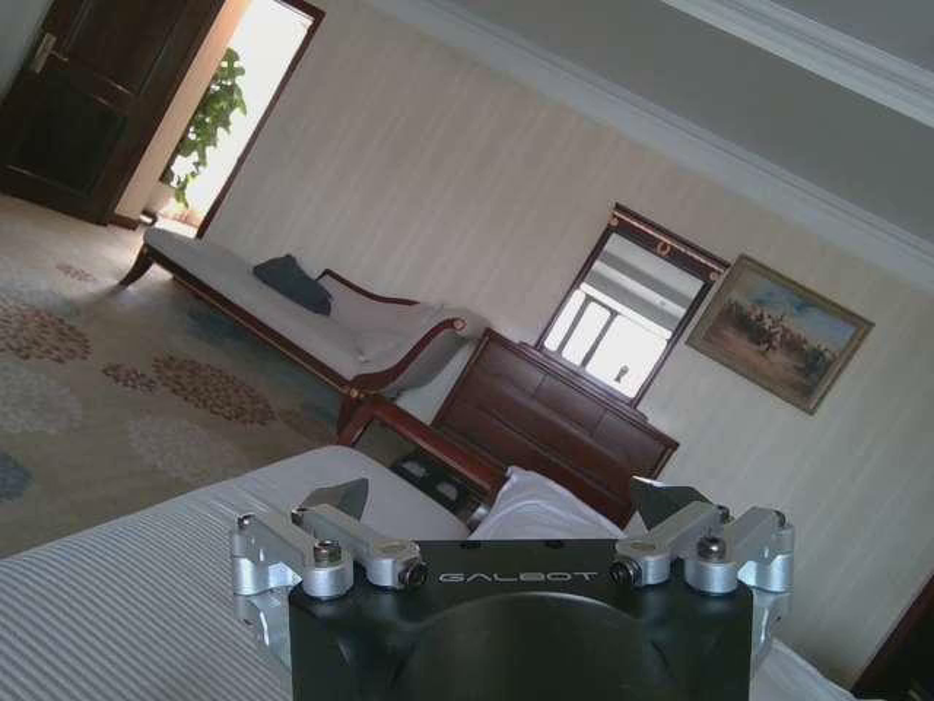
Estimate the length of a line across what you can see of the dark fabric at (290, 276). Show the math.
Actual span ≈ 44.2 cm
Opposite edges: (266, 261), (330, 302)
Apparent span = sqrt((330 - 266)^2 + (302 - 261)^2) = 76 px
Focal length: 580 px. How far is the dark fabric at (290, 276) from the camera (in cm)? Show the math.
Distance = focal length * actual span / apparent span = 580 * 44.2 / 76 = 337.3 cm
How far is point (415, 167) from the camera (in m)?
3.61
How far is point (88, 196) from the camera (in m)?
3.86
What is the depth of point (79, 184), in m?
3.79
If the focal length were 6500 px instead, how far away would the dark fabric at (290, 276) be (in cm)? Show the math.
Distance = focal length * actual span / apparent span = 6500 * 44.2 / 76 = 3780.3 cm
